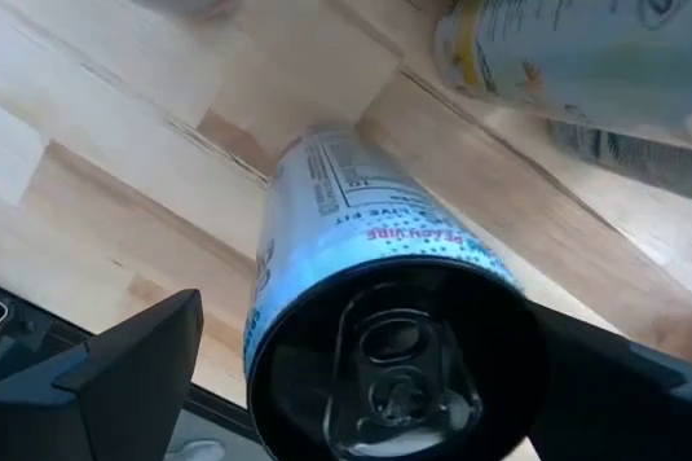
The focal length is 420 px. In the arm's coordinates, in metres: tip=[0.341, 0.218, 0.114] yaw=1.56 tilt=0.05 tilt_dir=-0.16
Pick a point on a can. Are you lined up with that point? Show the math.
Can: at (598, 64)
Going straight down, the gripper lands at: (345, 303)
Offset right in the image: about 0.055 m
Offset up in the image: about 0.059 m
Image right, in the arm's axes = (cos(yaw), sin(yaw)) = (cos(1.56), sin(1.56)) = (0.011, 1.000)
Image up, in the arm's axes = (-sin(yaw), cos(yaw)) = (-1.000, 0.011)
Move = offset right * image right + offset up * image up = 0.055 * (0.011, 1.000) + 0.059 * (-1.000, 0.011) = (-0.058, 0.056) m
Target = tip + move = (0.341, 0.218) + (-0.058, 0.056) = (0.283, 0.274) m
Distance to move = sqrt((-0.058)^2 + 0.056^2) = 0.081 m
Lined up (within 0.02 m)? 0.081 >= 0.02, so no
